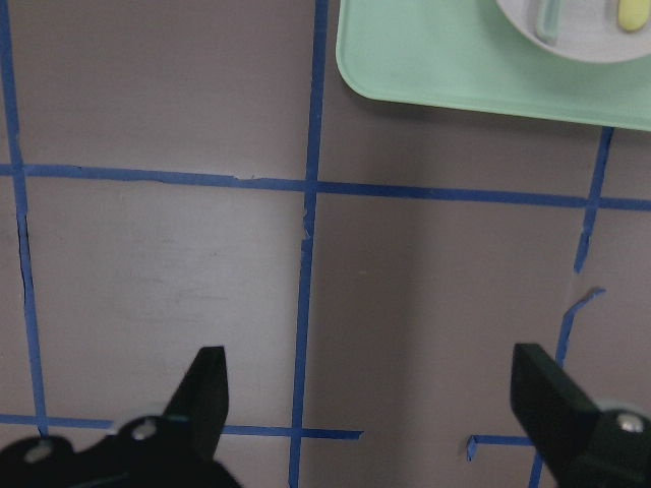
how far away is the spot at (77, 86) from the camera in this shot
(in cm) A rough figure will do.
37
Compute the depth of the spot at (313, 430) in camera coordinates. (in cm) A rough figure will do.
45
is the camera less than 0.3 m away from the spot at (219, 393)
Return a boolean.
true
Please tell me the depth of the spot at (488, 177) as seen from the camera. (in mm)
396
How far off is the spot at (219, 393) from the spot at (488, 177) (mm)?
321
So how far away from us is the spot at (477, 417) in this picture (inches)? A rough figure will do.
18
